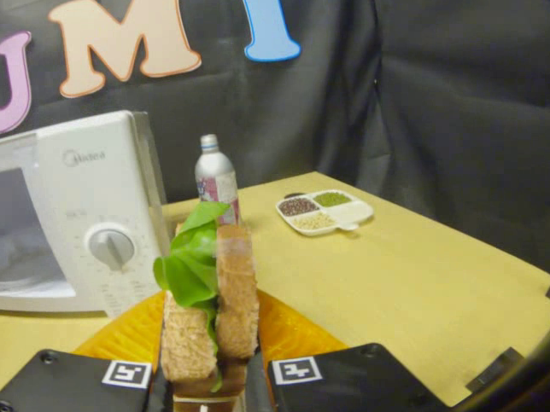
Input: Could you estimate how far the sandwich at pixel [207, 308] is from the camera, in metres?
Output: 0.095 metres.
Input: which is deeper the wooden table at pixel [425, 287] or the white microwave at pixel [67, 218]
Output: The wooden table.
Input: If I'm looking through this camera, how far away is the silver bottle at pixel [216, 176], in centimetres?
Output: 43.9 centimetres.
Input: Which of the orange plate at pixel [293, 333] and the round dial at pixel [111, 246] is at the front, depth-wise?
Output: The orange plate.
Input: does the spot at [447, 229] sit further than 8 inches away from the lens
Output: Yes.
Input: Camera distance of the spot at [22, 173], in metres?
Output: 0.178 metres.
